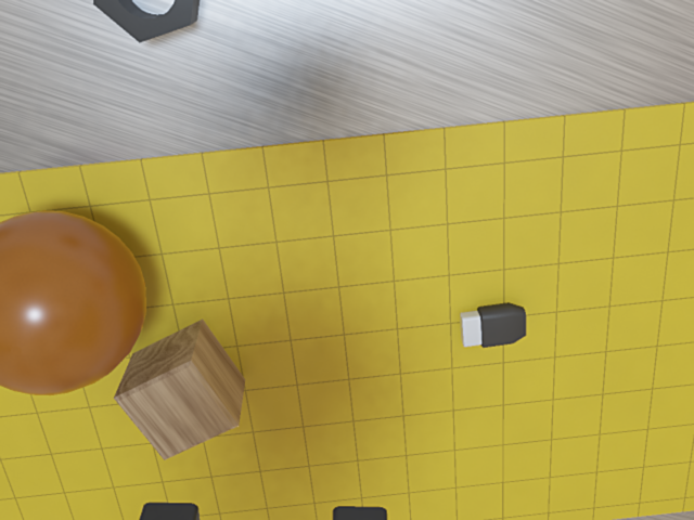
**Camera-to-cube at <182, 390> range? Answer in a sentence.**
It's roughly 26.6 centimeters from the lens.

**what is distance of the surface at <269, 165> to the camera
Tell me briefly.**
Looks like 26.8 centimeters.

**Who's farther from the camera here, the ball at <65, 302> or the plug at <493, 325>? Answer in a sentence.**
The plug lies farther out.

**How far does the surface at <681, 244> lie from the point of view of this shot? Answer in a sentence.**
That's 29.2 centimeters.

**How far does the camera sit from the surface at <613, 364>? Tell me briefly.**
Close to 31.5 centimeters.

**From the camera, how far is the surface at <175, 364>? Tell me briefly.**
Around 26.7 centimeters.

